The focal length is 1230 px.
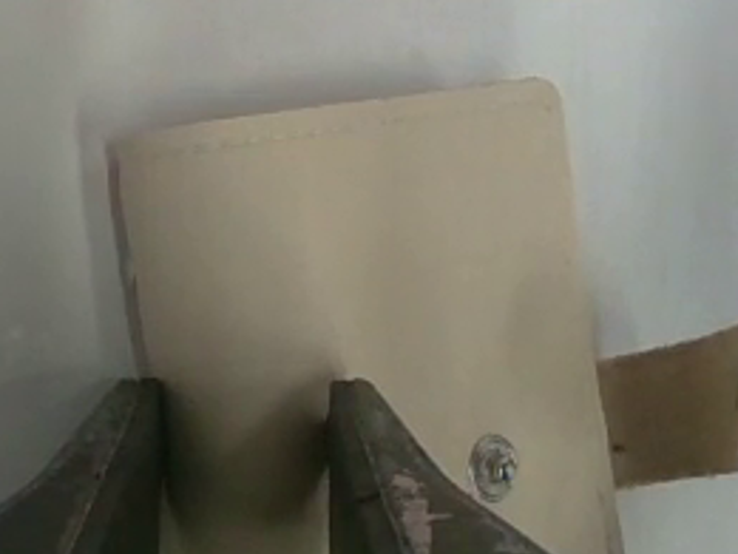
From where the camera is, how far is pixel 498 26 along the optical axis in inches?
7.70

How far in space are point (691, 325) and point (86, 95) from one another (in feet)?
0.397

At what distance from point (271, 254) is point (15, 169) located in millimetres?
32

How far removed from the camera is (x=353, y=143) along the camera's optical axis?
158mm

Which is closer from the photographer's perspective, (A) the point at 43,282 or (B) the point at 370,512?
(B) the point at 370,512

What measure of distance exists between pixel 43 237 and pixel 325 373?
0.126 feet

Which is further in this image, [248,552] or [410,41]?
[410,41]

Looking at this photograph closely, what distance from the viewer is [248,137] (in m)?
0.151

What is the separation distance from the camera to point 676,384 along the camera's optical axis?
7.07 inches

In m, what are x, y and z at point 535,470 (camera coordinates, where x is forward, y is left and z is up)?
(0.176, -0.023, -0.027)

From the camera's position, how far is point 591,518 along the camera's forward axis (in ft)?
0.600

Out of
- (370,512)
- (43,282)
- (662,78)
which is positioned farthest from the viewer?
(662,78)

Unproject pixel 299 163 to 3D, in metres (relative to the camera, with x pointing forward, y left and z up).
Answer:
(0.153, 0.009, 0.014)

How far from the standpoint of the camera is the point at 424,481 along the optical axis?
0.353 feet

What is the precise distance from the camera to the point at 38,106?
14.4 centimetres

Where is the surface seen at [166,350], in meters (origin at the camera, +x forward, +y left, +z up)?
(0.149, 0.025, -0.009)

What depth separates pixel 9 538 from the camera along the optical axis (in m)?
0.092

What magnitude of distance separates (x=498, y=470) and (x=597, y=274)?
0.162ft

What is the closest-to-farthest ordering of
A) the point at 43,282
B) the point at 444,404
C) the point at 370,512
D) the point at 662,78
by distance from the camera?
the point at 370,512 → the point at 43,282 → the point at 444,404 → the point at 662,78

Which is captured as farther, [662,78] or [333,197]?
[662,78]

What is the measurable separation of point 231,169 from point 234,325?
0.75 inches

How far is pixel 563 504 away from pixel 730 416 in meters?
0.026

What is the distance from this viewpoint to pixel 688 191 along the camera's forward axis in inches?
8.84
